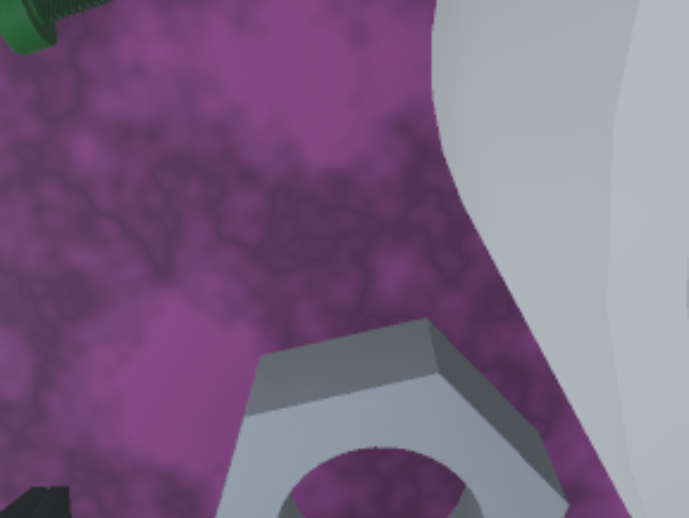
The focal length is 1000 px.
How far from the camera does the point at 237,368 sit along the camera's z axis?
0.132m

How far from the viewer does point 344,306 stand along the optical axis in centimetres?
12.9

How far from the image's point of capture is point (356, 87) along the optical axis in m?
0.123

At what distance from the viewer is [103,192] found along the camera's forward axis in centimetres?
12.6

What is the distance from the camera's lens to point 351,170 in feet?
0.410

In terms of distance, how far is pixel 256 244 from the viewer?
127mm

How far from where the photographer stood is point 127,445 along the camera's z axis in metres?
0.134
